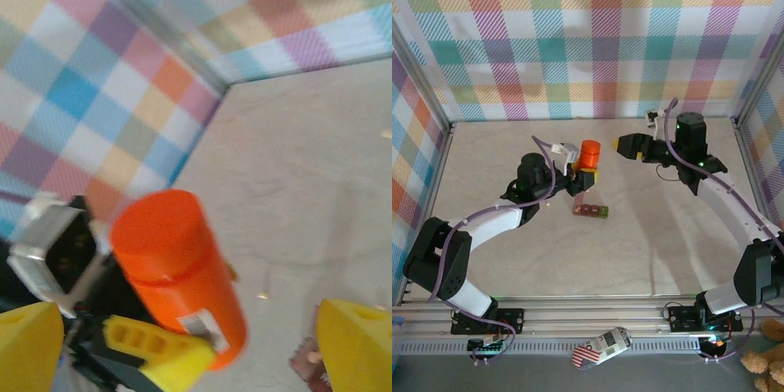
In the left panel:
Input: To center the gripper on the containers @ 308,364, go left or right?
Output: right
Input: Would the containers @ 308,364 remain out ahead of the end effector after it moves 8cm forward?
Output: yes
